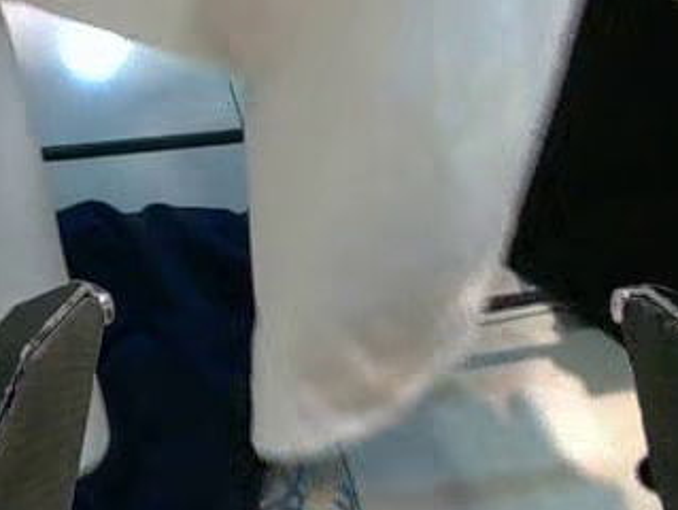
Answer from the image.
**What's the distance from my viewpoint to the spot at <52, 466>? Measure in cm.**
8.8

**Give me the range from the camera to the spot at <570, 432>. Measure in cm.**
90.0

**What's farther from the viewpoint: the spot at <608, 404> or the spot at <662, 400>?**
spot at <608, 404>

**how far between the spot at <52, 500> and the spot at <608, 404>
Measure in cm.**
90.2

